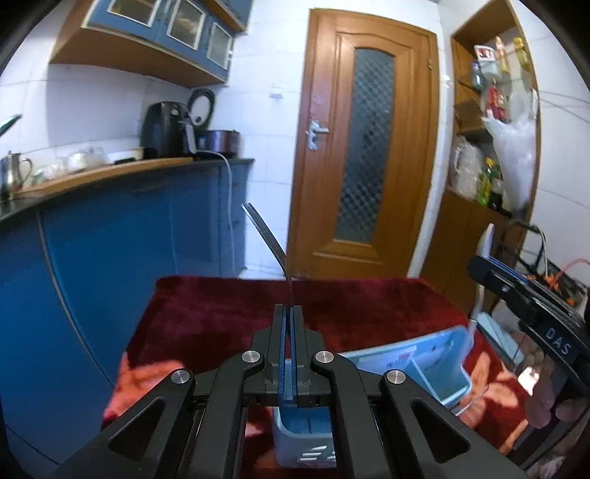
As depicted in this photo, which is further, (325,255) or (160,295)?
(325,255)

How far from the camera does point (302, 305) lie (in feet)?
1.234

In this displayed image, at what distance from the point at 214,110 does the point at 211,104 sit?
0.074m

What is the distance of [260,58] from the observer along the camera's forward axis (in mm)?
1046

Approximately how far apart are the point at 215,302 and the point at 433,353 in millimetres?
315

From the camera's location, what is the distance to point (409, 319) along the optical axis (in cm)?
35.0

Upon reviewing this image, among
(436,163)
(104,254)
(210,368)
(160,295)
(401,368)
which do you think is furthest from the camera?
(436,163)

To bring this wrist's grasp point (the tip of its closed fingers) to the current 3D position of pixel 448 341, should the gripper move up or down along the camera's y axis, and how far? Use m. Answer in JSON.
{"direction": "down", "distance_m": 0.056}

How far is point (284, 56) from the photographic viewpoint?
1.025 m

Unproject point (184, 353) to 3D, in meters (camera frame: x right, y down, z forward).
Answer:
(-0.134, 0.129, 0.246)

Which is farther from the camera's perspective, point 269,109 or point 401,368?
point 269,109

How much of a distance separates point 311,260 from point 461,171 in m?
1.087

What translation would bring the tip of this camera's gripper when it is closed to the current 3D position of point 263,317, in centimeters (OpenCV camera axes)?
(-4.0, 6.4, 20.3)

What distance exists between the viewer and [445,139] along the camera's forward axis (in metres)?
1.030

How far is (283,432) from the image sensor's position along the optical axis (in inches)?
3.82

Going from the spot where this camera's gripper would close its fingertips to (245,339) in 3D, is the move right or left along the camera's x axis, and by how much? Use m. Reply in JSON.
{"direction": "left", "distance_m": 0.060}

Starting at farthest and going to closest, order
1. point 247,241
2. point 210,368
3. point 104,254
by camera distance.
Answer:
point 247,241 → point 104,254 → point 210,368

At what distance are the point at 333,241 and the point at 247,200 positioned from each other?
0.621 metres

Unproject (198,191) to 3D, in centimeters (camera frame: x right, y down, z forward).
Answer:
(-37.2, -24.9, 85.4)

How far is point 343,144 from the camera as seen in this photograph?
1192 millimetres

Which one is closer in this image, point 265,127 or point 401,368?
point 401,368

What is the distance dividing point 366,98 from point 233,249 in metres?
1.215

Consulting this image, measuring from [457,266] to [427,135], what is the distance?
80.4 cm

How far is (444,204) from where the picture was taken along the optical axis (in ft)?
3.442

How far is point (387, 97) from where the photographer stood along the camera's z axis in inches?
40.59

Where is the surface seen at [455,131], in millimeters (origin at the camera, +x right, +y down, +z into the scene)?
(944, -688, 907)

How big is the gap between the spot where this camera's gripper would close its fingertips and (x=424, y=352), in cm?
14.6
